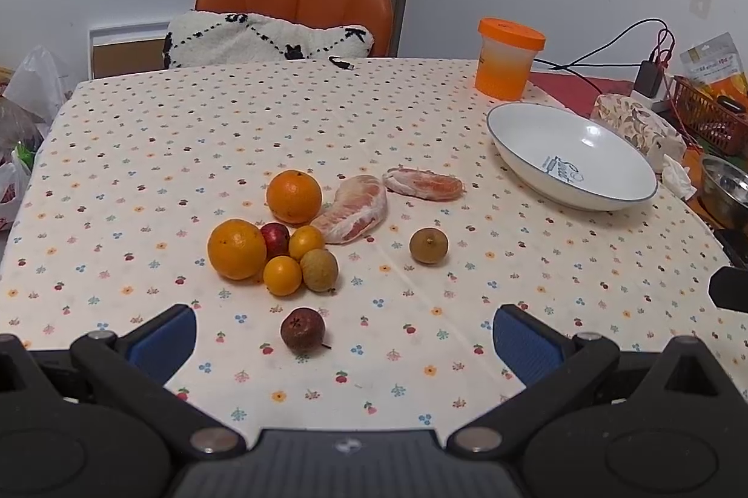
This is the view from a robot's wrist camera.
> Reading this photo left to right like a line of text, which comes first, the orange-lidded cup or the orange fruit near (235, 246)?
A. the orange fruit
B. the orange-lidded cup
A
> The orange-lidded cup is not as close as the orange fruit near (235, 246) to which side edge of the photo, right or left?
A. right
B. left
B
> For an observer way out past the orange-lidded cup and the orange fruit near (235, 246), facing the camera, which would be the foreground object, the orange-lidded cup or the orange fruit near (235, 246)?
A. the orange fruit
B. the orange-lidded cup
B
